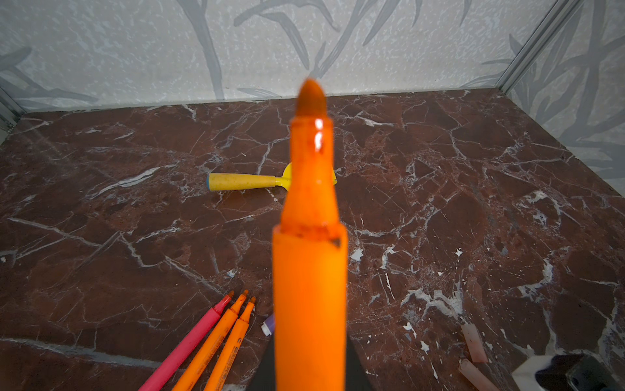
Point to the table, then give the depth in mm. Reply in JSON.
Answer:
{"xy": [473, 169], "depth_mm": 435}

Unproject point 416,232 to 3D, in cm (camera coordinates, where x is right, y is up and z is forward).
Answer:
(16.6, -5.5, 34.5)

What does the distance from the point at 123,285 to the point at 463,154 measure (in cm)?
60.5

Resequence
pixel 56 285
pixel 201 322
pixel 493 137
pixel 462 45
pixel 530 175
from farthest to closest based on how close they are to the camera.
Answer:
pixel 462 45 > pixel 493 137 > pixel 530 175 > pixel 56 285 > pixel 201 322

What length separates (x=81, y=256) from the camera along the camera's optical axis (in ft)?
0.931

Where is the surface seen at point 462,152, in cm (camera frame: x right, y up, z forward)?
(31.7, 8.3, 46.0)

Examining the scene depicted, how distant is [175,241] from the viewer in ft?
0.998

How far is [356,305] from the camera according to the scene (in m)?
0.278

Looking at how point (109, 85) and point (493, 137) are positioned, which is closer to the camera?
point (109, 85)

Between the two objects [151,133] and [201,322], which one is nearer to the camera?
[201,322]

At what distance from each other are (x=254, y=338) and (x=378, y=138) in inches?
15.59

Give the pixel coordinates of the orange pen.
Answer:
(309, 271)

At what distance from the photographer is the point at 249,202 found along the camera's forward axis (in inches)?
13.77

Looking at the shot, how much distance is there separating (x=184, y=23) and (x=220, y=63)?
82mm

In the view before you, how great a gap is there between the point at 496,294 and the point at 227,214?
1.303 ft

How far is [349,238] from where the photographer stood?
330 mm

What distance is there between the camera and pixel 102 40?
1.291 feet

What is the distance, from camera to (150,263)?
0.286 m

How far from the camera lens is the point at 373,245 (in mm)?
327
